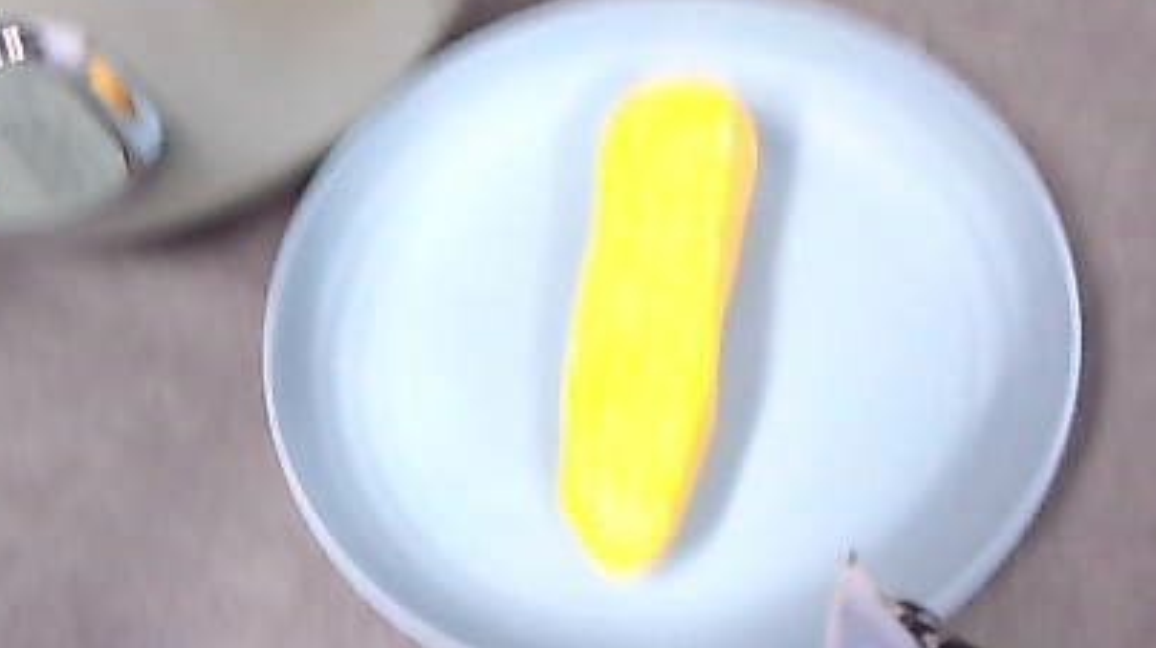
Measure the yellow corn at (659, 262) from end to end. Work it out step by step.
True size ≈ 12.8 cm
Edges: (611, 572), (689, 79)
Size in pixels = √((689 − 611)² + (572 − 79)²) = 499 px
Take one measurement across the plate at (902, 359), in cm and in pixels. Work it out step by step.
True size ≈ 20.0 cm
Edges: (265, 349), (1079, 349)
Size in pixels = 1079 − 265 = 814 px
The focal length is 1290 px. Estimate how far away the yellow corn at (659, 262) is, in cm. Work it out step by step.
Depth = focal length × true size ÷ size in pixels = 1290 × 12.8 ÷ 499 = 33.1 cm
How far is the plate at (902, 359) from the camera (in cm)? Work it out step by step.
Depth = focal length × true size ÷ size in pixels = 1290 × 20.0 ÷ 814 = 31.7 cm
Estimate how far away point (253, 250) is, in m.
0.390
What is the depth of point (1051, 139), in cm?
34.8
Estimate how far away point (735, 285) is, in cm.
34.7
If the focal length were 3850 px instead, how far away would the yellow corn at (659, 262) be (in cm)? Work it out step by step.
Depth = focal length × true size ÷ size in pixels = 3850 × 12.8 ÷ 499 = 98.8 cm
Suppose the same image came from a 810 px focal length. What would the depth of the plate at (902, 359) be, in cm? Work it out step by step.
Depth = focal length × true size ÷ size in pixels = 810 × 20.0 ÷ 814 = 19.9 cm
